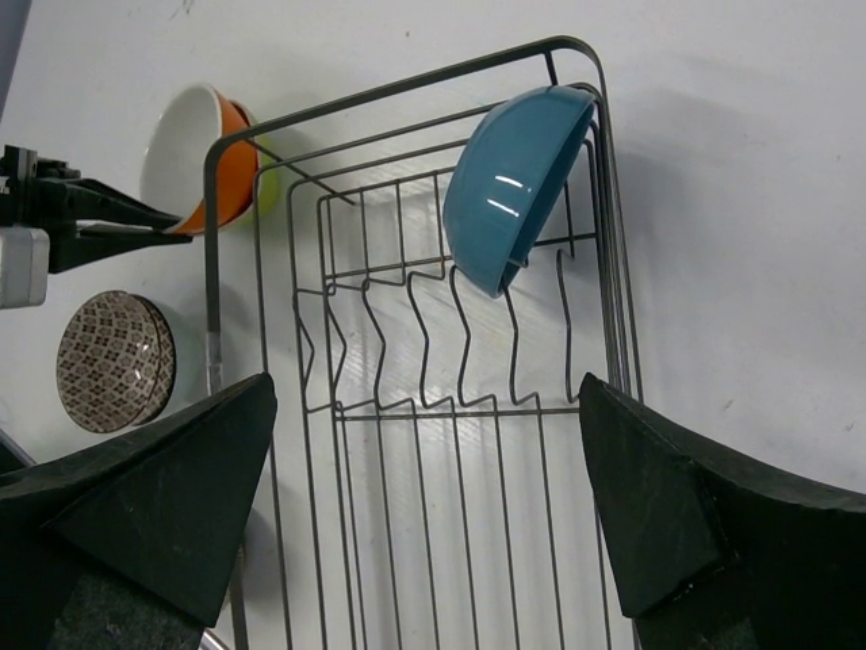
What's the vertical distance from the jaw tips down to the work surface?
23.0 cm
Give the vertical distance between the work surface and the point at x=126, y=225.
10.9 cm
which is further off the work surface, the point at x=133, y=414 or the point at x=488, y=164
the point at x=488, y=164
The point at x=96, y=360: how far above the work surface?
5.7 cm
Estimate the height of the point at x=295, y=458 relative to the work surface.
0.0 cm
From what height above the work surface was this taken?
36.5 cm
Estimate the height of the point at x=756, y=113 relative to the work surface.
0.0 cm
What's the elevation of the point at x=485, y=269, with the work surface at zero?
11.7 cm
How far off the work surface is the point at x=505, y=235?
13.1 cm
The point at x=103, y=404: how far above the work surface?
6.5 cm
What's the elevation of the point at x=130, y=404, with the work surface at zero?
7.2 cm
